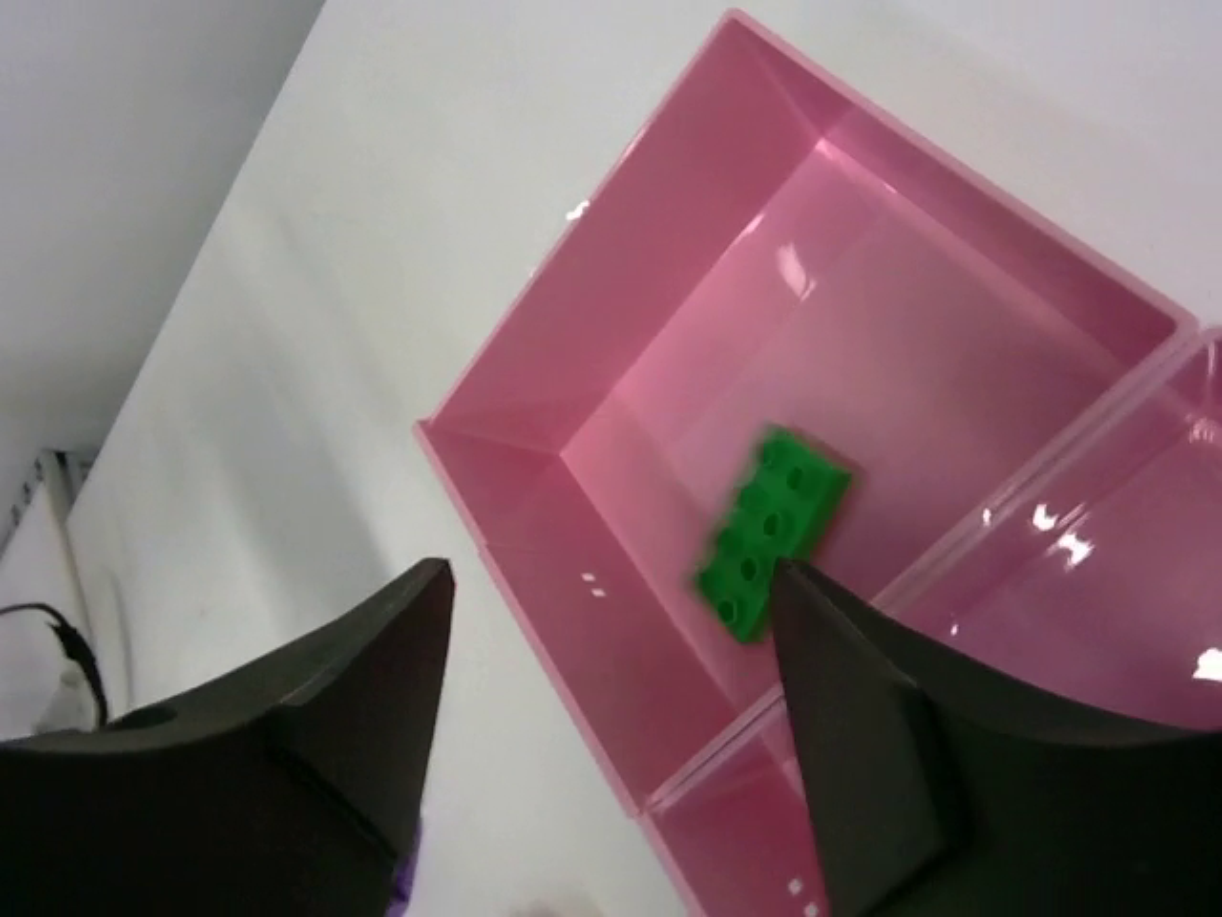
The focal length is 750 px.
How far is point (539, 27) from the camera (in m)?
0.36
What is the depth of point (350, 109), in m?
0.46
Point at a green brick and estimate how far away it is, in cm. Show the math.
Pixel: (791, 491)
Endpoints: (723, 623), (810, 449)
Apparent size = sqrt((810 - 723)^2 + (623 - 449)^2) = 195 px
True size ≈ 6.3 cm
Depth = focal length * true size / apparent size = 750 * 6.3 / 195 = 24.2 cm
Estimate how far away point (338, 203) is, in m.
0.45
